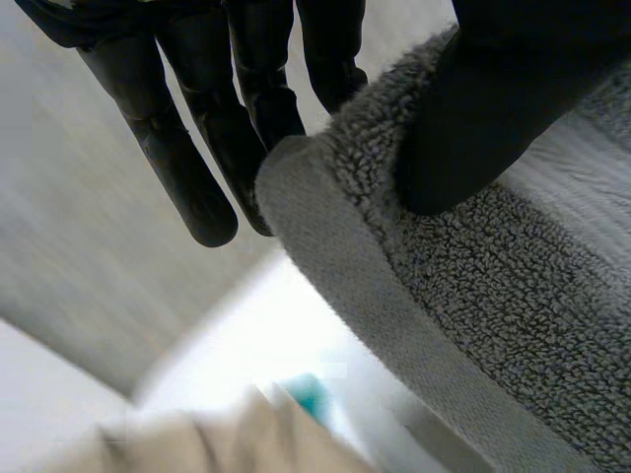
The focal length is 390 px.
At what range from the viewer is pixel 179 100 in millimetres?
540

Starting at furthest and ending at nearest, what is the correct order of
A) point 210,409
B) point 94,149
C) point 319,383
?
point 94,149 > point 210,409 > point 319,383

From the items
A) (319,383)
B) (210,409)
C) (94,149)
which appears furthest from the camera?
(94,149)

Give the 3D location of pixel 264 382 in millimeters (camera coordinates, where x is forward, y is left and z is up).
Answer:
(381, 51, -141)

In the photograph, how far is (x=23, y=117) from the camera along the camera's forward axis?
49.3 centimetres

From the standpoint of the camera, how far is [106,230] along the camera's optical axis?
0.559 meters

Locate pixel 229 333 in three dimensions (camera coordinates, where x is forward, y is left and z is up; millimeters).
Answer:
(523, 118, -127)

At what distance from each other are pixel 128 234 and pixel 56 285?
0.410 feet

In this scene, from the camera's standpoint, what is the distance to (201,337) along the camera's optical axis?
0.579 metres

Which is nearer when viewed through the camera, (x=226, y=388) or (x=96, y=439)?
(x=96, y=439)

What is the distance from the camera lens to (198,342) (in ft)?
1.888

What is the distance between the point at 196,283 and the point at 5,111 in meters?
0.335

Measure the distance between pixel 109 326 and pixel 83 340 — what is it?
4.3cm

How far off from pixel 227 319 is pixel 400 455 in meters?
0.376

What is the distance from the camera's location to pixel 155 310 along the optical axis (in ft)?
2.003

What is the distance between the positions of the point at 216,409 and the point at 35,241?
1.171 ft

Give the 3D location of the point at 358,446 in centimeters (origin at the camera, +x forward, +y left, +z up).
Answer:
(25.3, -2.8, -13.6)

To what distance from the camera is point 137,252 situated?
58.0 centimetres

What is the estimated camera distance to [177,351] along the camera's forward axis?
0.610 m

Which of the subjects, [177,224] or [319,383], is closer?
[319,383]

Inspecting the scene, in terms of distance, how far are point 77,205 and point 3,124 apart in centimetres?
12.7

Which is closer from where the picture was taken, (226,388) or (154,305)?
(226,388)

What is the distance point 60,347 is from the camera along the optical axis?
578mm
